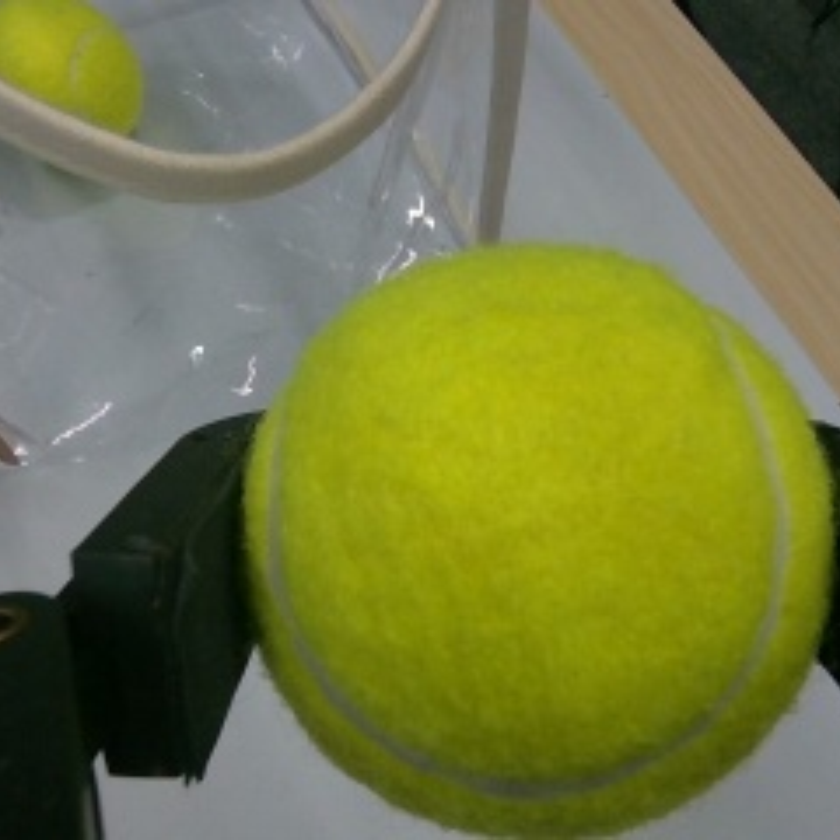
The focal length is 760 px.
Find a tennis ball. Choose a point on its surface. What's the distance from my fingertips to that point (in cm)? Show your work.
Where the fingertips would meet: pixel (513, 477), depth ≈ 11.2 cm
Tennis ball: pixel (540, 484), depth ≈ 6.8 cm
Forward = object depth − fingertip depth = 6.8 − 11.2 = -4.4 cm
Right of the fingertips ≈ -0.1 cm
Down from the fingertips ≈ -0.3 cm
Total distance = √(forward² + right² + down²) = √((-4.4)² + (-0.1)² + (-0.3)²) = 4.4 cm
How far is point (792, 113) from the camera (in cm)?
131.2
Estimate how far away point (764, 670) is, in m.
0.07
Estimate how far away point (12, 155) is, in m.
0.35
